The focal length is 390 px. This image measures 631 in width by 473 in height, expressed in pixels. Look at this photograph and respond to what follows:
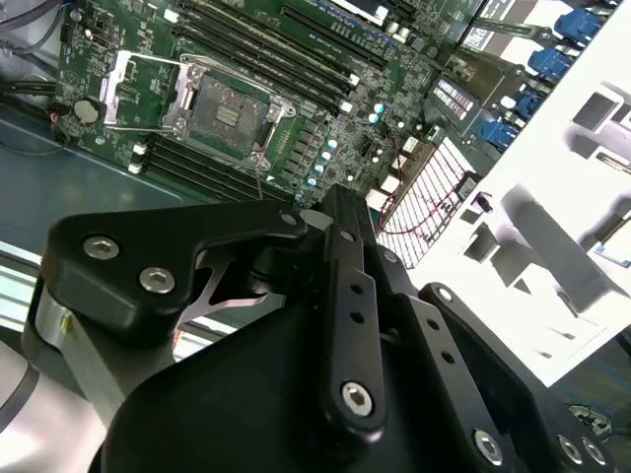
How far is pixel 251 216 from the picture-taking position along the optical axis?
0.361 feet

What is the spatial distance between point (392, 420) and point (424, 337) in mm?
22

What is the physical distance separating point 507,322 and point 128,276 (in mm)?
503

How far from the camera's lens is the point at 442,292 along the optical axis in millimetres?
123

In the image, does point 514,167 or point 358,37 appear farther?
point 358,37

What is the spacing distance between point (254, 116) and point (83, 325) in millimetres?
290

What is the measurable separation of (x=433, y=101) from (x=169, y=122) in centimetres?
22.2

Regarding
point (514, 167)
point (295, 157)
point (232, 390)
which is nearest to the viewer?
point (232, 390)

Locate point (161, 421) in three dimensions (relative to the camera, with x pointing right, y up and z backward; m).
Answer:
(-0.022, -0.027, -0.055)

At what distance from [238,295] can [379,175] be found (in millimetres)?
267

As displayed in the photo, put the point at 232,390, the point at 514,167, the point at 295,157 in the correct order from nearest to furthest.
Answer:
1. the point at 232,390
2. the point at 514,167
3. the point at 295,157

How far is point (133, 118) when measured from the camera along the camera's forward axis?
1.134ft

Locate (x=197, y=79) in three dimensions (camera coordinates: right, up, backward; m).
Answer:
(-0.096, 0.128, -0.322)

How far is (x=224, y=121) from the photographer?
0.341 meters

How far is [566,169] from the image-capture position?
368 mm

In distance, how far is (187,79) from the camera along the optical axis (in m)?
0.320

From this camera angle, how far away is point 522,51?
1.016ft

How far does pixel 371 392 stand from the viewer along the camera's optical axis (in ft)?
0.221

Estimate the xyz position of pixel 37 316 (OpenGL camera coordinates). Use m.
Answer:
(-0.057, -0.017, -0.080)

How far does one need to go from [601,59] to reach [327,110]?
0.201 m

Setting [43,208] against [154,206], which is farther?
[154,206]

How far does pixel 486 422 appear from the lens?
0.237 ft
